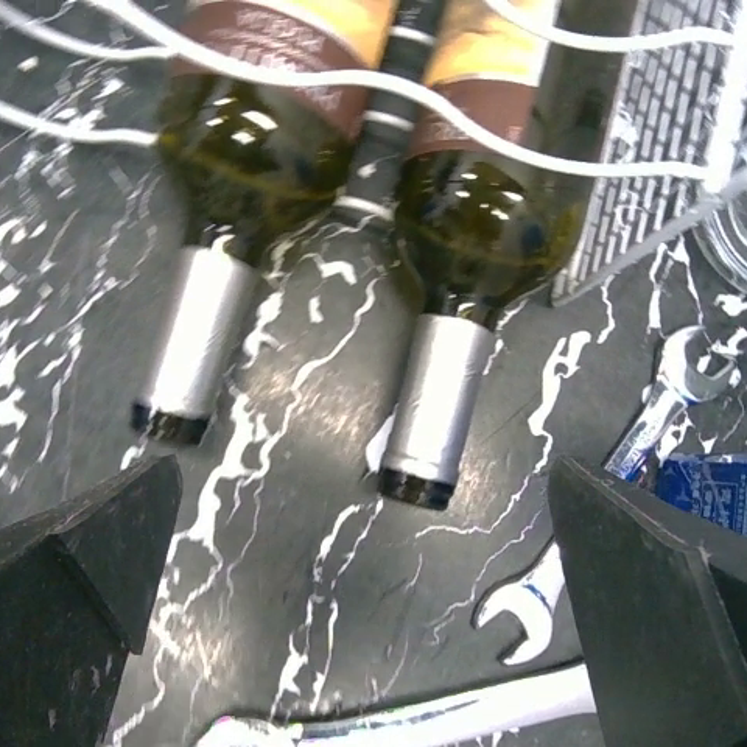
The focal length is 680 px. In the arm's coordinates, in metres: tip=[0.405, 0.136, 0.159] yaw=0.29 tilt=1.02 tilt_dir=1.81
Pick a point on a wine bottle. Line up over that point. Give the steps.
Wine bottle: at (459, 234)
Spot straight below the gripper: (335, 472)
Offset right in the image ≈ 0.040 m
Offset up in the image ≈ 0.083 m
Image right, in the arm's axes = (cos(yaw), sin(yaw)) = (cos(0.29), sin(0.29)) = (0.958, 0.286)
Image up, in the arm's axes = (-sin(yaw), cos(yaw)) = (-0.286, 0.958)
Move = offset right * image right + offset up * image up = 0.040 * (0.958, 0.286) + 0.083 * (-0.286, 0.958) = (0.015, 0.091) m
New position = tip + move = (0.405, 0.136) + (0.015, 0.091) = (0.420, 0.227) m
Length of the move = sqrt(0.015^2 + 0.091^2) = 0.092 m
Already lined up (within 0.02 m)? 0.092 >= 0.02, so no
